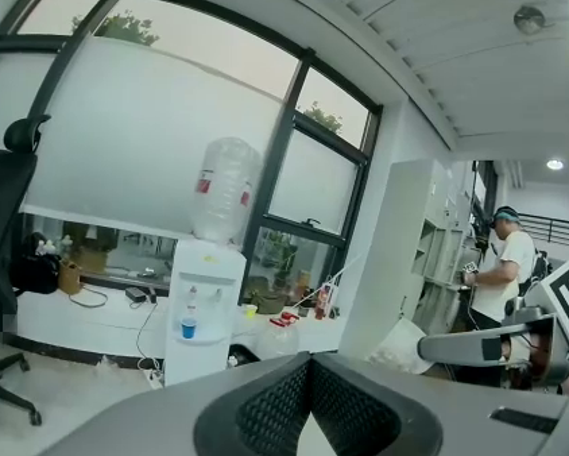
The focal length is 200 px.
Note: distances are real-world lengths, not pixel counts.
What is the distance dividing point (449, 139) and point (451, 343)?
3164 millimetres

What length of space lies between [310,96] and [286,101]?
1.031 ft

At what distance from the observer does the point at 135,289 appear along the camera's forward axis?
1136 mm

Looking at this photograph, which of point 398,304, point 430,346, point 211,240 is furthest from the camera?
point 398,304

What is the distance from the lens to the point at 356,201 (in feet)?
6.318

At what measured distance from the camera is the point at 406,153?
1821 mm

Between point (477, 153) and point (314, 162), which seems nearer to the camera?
point (314, 162)

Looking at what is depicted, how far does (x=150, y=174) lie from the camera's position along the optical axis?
4.082 feet

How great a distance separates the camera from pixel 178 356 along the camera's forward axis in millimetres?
788

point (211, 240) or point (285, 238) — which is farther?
point (285, 238)

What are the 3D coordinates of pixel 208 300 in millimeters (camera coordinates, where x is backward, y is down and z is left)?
(-873, 321, 354)

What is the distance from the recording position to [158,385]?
847 millimetres

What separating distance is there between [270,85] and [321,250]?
150.8 cm

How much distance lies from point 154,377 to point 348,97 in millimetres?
2785

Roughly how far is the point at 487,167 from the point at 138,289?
777.9 cm

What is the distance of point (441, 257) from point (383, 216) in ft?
2.142

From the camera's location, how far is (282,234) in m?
1.704

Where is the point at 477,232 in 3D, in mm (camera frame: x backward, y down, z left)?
(-2295, -34, -2879)

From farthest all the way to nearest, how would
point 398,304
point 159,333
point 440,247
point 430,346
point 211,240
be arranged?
point 440,247
point 398,304
point 159,333
point 211,240
point 430,346

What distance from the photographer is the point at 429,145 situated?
2033 mm

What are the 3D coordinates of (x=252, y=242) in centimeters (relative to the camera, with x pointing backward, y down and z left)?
(-150.3, 10.2, 23.5)

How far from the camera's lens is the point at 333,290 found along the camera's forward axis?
1.649 meters

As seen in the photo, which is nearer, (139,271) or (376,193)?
(139,271)
